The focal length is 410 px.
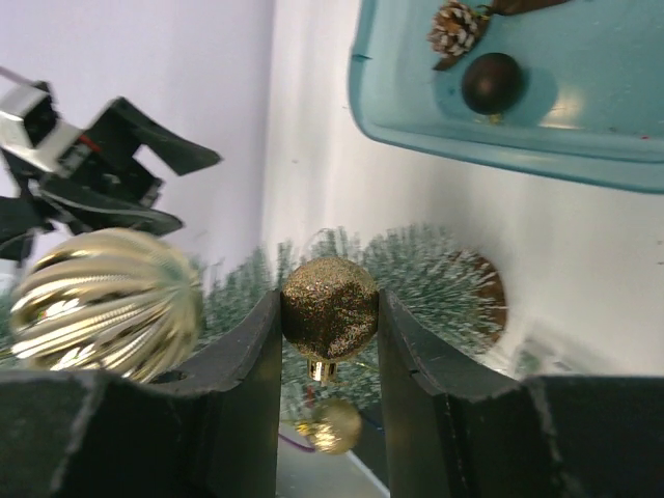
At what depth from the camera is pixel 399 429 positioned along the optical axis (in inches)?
3.75

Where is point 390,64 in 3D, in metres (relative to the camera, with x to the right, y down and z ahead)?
(0.064, -0.223, 0.482)

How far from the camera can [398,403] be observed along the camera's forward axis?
0.096m

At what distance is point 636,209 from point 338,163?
390mm

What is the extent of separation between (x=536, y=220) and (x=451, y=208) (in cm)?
9.2

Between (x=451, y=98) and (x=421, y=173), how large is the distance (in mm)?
80

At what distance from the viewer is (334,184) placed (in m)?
0.590

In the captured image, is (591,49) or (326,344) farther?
(591,49)

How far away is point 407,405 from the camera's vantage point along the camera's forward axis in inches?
3.34

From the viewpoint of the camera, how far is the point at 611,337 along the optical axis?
0.266 metres

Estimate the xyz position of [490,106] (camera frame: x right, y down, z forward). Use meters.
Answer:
(0.120, -0.114, 0.316)

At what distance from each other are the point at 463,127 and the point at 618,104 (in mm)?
136

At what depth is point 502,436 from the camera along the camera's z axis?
4.5cm

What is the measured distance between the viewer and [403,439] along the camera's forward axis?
0.302 ft

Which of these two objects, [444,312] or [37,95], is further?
[37,95]

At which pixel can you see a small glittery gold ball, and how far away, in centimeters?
[330, 307], 13.5 centimeters

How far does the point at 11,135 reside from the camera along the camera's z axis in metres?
0.359

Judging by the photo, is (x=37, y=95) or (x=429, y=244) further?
(x=37, y=95)
